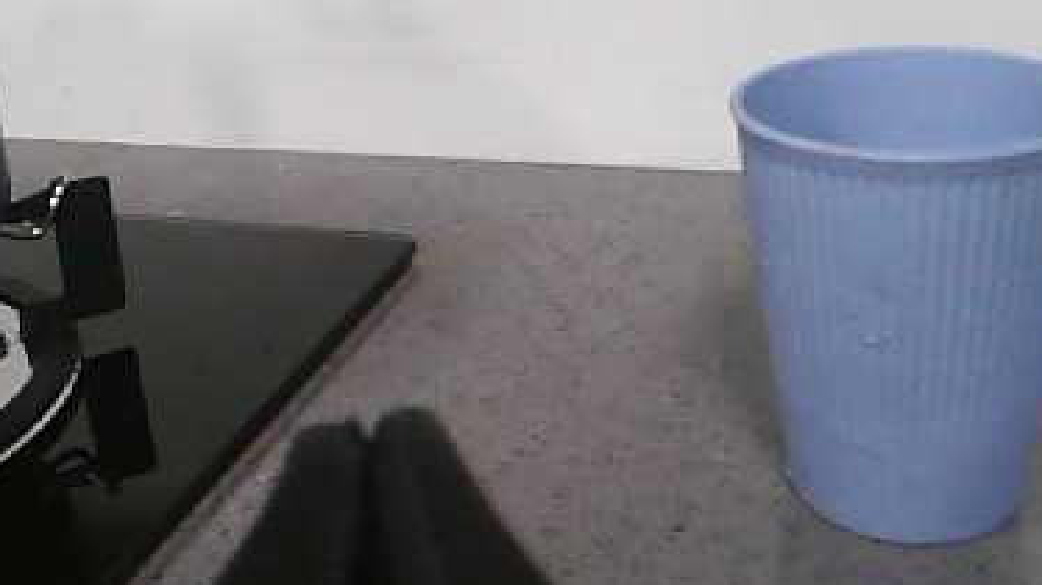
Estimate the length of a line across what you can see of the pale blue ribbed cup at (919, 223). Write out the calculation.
True size ≈ 12.5 cm
Edges: (919, 45), (919, 541)
Size in the image = 541 - 45 = 496 px
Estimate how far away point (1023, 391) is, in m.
0.314
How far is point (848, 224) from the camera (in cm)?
29.9
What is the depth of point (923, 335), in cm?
30.4
